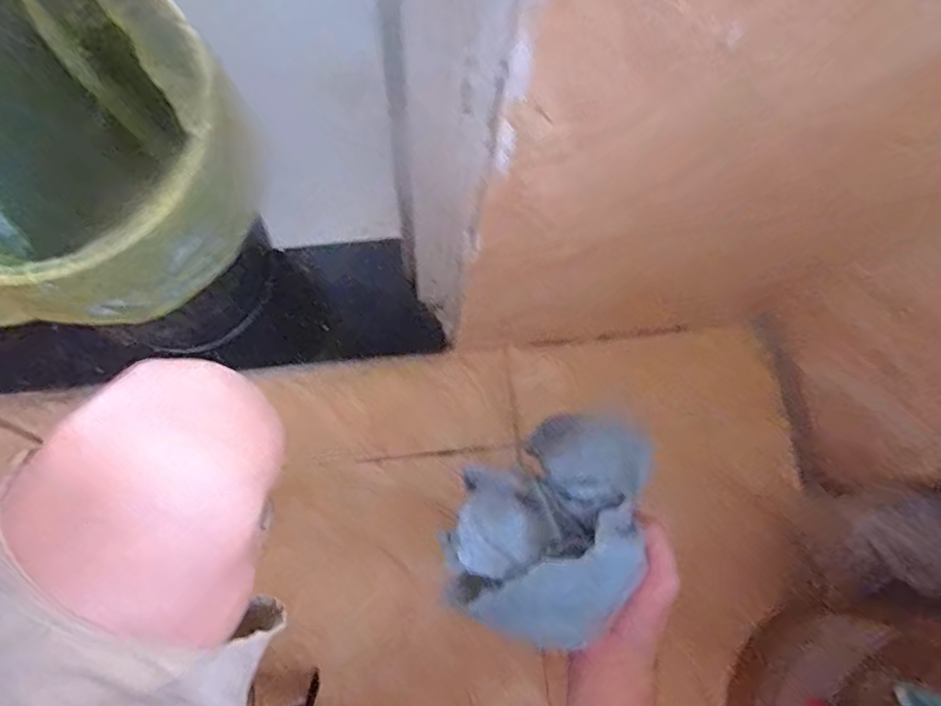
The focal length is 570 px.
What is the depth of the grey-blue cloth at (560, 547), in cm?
36.5
